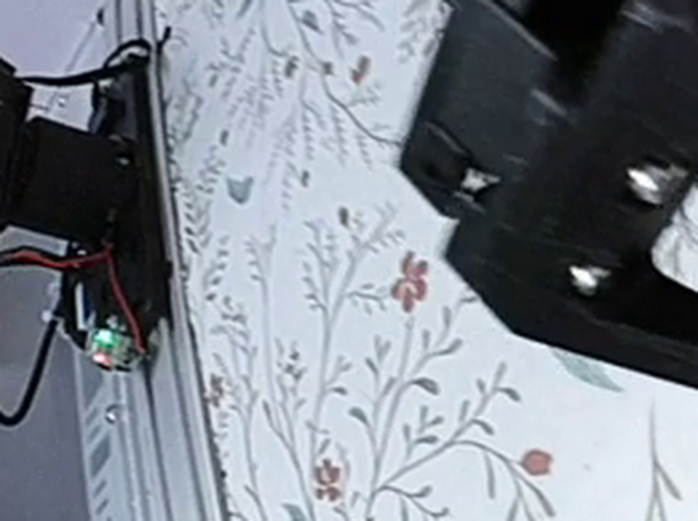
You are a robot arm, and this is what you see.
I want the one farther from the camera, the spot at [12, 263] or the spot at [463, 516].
the spot at [12, 263]

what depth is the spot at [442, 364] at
28.2 centimetres

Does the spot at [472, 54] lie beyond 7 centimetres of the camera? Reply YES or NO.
YES

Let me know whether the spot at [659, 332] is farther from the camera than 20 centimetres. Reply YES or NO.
NO

